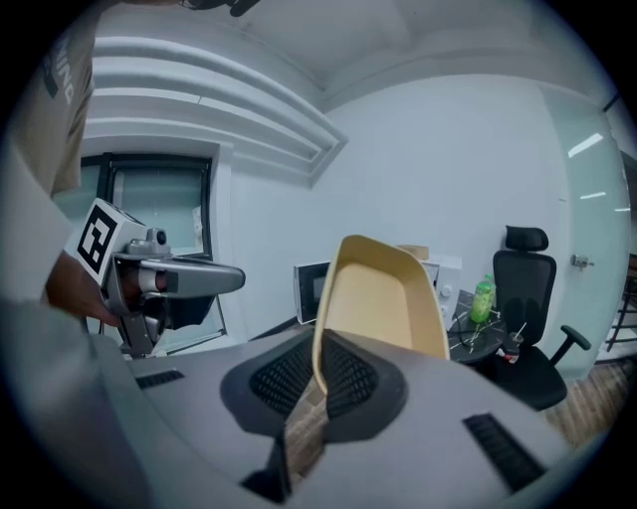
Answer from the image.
(1) The point at (312, 138) to the point at (292, 254), how far (m)? Return JSON.
Solution: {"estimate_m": 1.179}
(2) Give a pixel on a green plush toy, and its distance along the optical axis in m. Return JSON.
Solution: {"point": null, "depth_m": null}
(3) Give the pixel coordinates of any container. Return JSON.
Solution: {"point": [383, 292]}
